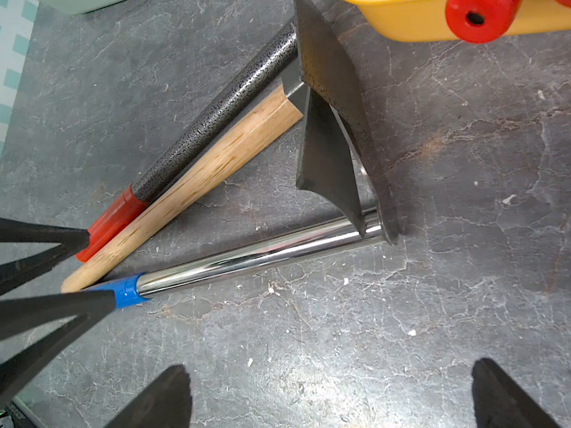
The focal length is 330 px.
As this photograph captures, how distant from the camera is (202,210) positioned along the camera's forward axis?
1.052 feet

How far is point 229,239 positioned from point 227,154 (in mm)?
69

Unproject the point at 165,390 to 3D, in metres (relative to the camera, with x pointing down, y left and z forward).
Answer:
(0.042, 0.030, 0.090)

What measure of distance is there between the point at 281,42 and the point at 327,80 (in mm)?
90

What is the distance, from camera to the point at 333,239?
228 millimetres

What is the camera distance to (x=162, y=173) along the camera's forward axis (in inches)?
12.68

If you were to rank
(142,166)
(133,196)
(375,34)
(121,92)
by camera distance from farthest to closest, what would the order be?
(121,92)
(142,166)
(133,196)
(375,34)

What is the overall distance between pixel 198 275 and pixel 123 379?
0.147m

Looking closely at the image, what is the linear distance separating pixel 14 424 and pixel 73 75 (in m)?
0.414

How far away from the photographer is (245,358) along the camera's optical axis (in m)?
0.272

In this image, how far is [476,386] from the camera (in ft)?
0.296

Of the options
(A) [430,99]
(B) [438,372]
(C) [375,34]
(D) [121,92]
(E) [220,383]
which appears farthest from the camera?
(D) [121,92]

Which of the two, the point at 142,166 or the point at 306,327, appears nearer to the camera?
the point at 306,327

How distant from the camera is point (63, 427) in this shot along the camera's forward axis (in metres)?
0.398

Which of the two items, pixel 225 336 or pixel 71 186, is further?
pixel 71 186

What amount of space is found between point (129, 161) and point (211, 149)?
0.156 meters

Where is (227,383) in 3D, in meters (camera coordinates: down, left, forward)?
(0.127, 0.045, 0.279)

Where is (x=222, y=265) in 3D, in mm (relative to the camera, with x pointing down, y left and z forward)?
(39, 49, 279)

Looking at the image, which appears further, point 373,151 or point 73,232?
point 73,232

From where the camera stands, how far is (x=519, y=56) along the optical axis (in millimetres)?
182

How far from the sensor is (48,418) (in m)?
0.416

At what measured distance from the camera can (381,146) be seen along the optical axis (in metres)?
0.227

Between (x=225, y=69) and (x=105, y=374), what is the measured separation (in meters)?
0.312
